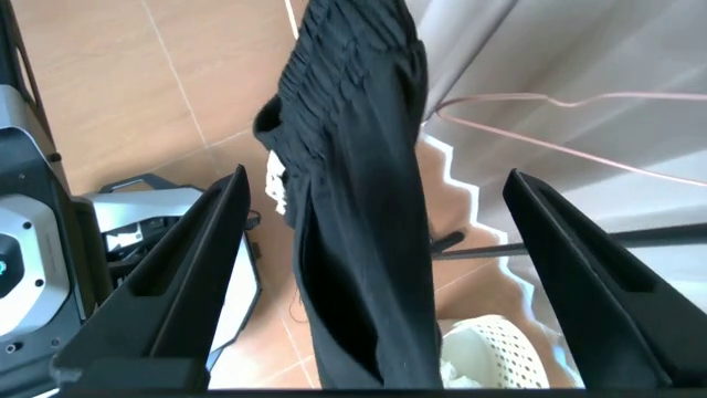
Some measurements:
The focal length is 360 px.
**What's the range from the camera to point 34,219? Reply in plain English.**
1.2 feet or so.

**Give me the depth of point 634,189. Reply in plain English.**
Its depth is about 2.2 feet.

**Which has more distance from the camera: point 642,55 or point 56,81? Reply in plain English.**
Point 56,81, I'd say.

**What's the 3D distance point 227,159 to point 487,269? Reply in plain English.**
approx 3.3 feet

